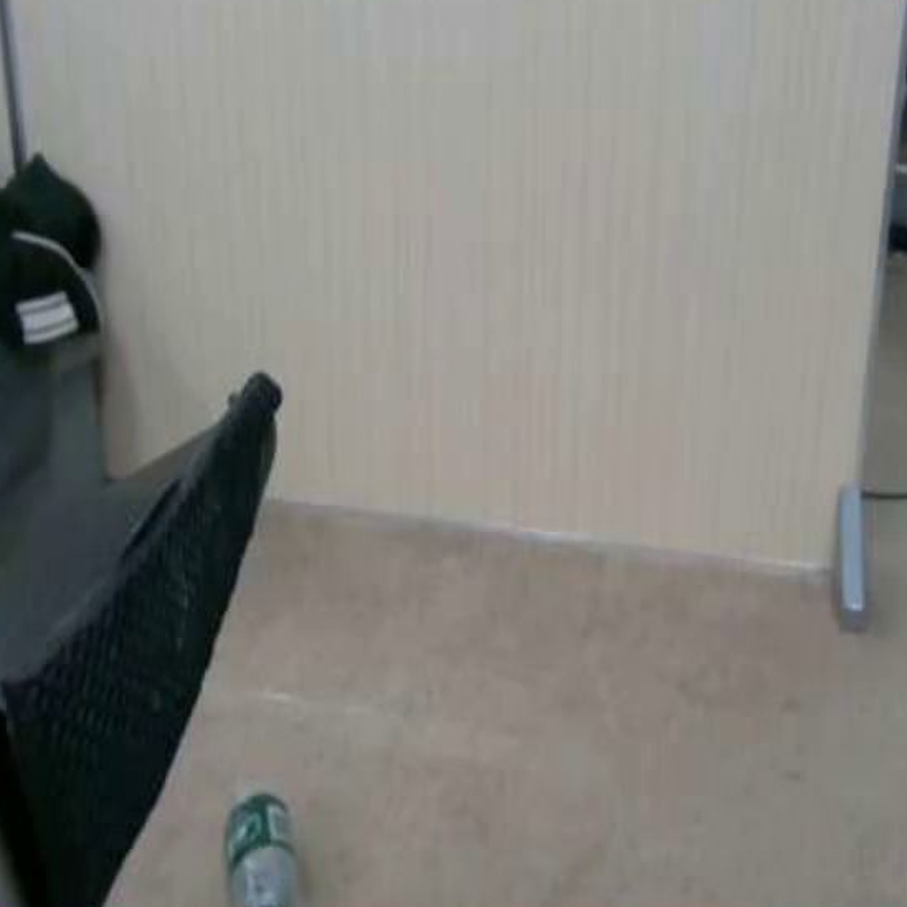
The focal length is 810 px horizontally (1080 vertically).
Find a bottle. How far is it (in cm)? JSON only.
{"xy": [261, 854], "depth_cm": 68.0}
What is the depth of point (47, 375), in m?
1.18
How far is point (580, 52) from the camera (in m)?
1.12
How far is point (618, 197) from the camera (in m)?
1.16
